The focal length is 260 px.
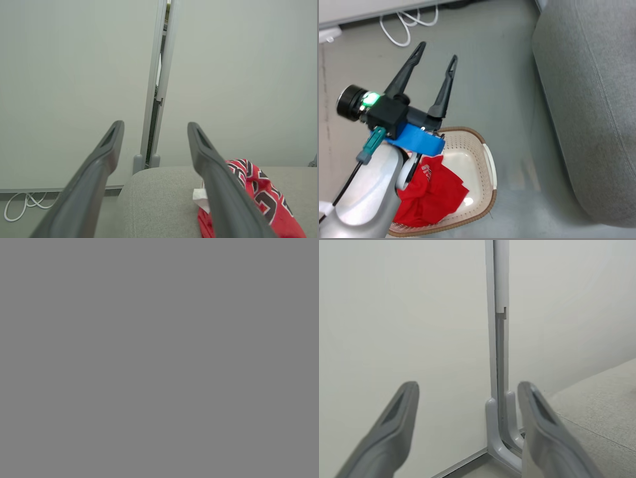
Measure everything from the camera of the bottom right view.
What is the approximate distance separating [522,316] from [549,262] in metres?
0.188

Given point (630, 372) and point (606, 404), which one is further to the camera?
point (630, 372)

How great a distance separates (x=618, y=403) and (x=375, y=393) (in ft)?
1.614

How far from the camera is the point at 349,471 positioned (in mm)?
65

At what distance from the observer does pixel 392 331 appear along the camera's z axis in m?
0.560

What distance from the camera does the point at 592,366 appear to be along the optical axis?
1094mm

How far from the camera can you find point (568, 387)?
23.51 inches

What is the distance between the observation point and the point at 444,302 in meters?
0.621

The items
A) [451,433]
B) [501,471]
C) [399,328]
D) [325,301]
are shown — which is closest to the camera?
[325,301]

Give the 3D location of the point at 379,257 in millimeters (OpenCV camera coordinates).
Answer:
(-194, -200, 514)

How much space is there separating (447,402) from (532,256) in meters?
0.481

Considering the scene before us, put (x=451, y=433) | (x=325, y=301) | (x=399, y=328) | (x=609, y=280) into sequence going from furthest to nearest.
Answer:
(x=609, y=280) → (x=451, y=433) → (x=399, y=328) → (x=325, y=301)

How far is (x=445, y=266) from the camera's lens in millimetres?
604

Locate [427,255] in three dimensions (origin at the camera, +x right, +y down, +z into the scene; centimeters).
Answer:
(-11.0, -22.5, 57.2)

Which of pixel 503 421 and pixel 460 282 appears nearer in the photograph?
pixel 460 282

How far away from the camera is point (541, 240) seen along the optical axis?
762mm

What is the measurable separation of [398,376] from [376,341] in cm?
9.4

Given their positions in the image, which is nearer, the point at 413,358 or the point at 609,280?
the point at 413,358

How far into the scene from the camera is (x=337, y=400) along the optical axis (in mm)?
519

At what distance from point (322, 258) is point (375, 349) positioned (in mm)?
189

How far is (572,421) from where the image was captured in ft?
1.547

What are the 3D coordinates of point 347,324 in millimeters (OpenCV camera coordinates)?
(-253, -67, 504)

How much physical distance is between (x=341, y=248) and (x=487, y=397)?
521 millimetres
